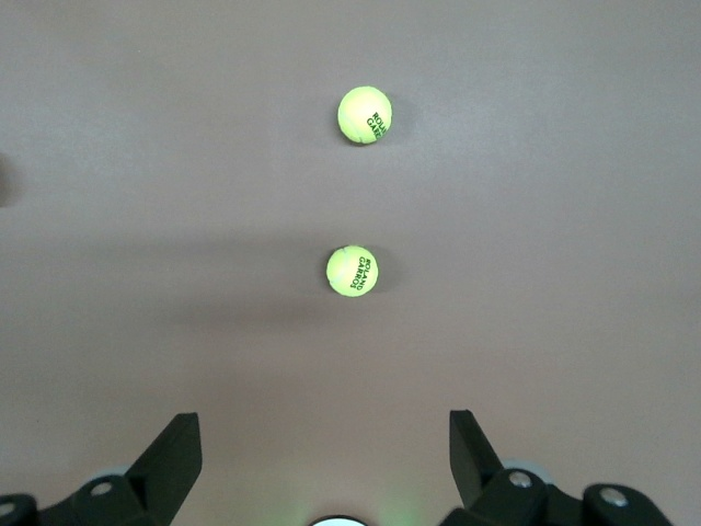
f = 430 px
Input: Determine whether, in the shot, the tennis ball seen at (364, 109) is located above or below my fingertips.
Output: Above.
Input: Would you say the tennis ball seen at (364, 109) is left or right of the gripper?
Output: Right.
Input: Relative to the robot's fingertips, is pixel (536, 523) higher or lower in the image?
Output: Lower.
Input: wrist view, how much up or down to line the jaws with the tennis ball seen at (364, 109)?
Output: Up 0.206 m.
